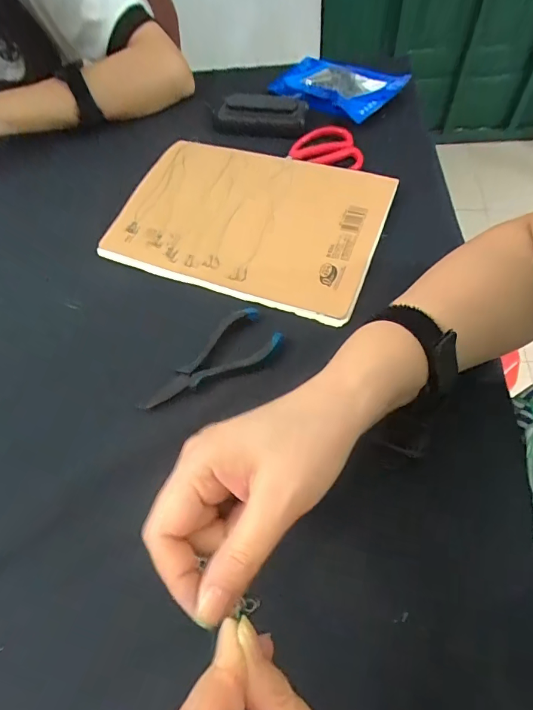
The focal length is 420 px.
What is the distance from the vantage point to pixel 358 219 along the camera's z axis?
41.8 cm

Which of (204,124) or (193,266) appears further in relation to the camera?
(204,124)

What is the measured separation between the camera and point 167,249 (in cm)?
42.7

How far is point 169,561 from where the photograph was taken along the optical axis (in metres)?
0.19

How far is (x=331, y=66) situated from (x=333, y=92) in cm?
6.4

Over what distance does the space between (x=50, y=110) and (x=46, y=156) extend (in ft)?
0.45

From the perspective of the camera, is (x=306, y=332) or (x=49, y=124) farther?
(x=49, y=124)

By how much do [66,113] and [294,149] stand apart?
0.28 metres

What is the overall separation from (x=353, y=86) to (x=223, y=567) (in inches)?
23.57

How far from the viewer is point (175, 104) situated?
1.895ft

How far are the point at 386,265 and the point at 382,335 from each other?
17.8 centimetres

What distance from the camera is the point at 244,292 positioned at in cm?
39.3

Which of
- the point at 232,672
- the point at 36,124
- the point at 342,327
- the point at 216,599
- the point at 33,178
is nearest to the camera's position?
the point at 232,672

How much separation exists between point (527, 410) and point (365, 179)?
0.903 feet

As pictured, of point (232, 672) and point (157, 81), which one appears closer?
point (232, 672)

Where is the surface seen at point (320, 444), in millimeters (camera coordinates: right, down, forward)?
(26, 43, 201)

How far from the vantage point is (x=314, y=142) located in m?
0.49

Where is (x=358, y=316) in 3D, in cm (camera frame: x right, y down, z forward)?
(8.1, -3.4, 37.1)

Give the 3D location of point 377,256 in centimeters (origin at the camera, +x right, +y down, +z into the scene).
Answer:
(10.5, -9.3, 40.1)

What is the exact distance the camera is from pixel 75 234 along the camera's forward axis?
2.355 feet

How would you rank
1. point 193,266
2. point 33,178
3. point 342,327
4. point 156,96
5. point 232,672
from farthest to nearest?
point 33,178 → point 156,96 → point 193,266 → point 342,327 → point 232,672

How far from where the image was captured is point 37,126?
515 mm

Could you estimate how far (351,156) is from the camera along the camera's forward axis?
475 mm
